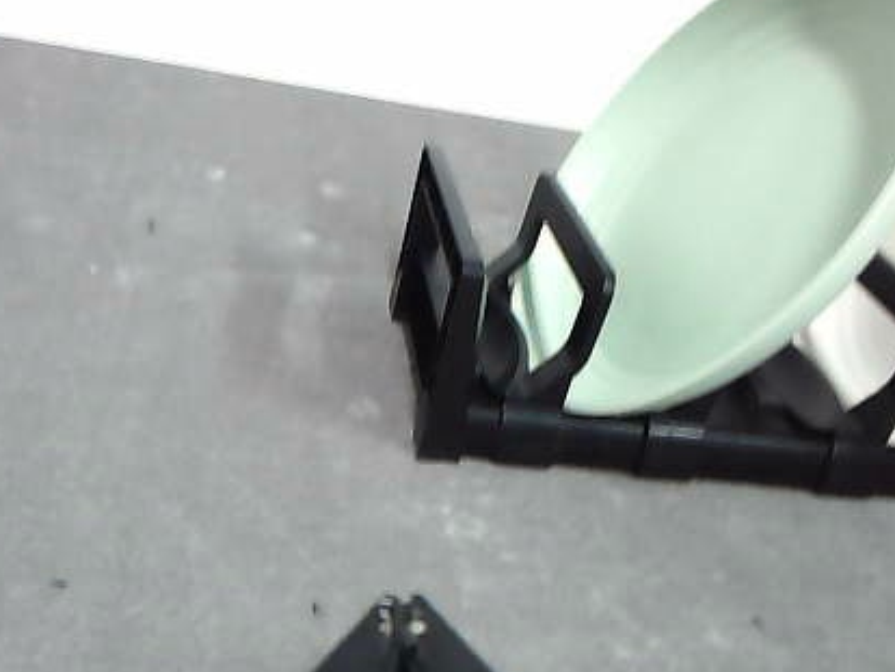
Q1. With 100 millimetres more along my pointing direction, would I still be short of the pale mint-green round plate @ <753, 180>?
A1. yep

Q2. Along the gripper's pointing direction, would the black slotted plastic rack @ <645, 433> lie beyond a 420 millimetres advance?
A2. nope

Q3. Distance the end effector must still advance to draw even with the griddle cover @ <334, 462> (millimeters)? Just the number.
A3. not found

